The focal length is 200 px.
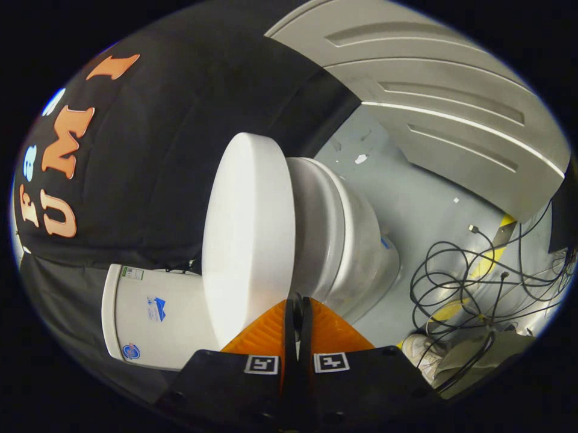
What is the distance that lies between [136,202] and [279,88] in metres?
0.910

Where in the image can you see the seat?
[316,225]

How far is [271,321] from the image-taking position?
10.3 centimetres

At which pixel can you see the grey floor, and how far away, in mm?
[412,198], 535 mm

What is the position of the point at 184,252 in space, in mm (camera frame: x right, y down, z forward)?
(-684, 264, 1139)

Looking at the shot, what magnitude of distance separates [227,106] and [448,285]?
1.071 metres

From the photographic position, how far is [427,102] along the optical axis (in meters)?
0.187

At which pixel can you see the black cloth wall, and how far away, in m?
(159, 150), 0.675 m

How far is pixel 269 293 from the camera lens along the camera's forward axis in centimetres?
13.3

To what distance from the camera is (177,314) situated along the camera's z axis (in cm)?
40.3

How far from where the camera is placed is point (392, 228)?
0.565 metres

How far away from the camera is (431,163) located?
0.402 m

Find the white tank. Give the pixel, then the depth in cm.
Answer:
(156, 316), 35.7 cm

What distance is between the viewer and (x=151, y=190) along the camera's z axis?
77.8 centimetres

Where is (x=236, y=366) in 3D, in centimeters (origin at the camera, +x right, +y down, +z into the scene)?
(-2.2, 6.8, 5.4)

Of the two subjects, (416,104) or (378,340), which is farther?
(378,340)

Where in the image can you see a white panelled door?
(436,90)

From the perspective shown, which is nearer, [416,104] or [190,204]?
[416,104]

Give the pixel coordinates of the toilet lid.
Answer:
(248, 238)

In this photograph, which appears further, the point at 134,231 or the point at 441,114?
the point at 134,231

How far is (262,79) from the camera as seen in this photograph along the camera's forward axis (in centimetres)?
63.5

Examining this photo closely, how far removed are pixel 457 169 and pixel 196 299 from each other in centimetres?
78.7

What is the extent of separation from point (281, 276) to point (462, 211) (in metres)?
0.572
